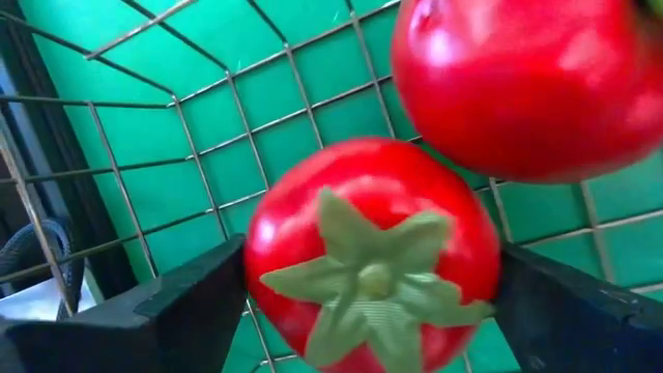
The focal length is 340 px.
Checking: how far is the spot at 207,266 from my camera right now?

8.0 cm or so.

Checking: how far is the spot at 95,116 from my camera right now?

14.3 cm or so.

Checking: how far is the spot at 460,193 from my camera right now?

8.6 cm or so.

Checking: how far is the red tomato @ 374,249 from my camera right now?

7.9 cm or so.

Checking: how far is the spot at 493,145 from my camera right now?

7.9 cm or so.

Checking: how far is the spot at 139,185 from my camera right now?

16.6 cm or so.

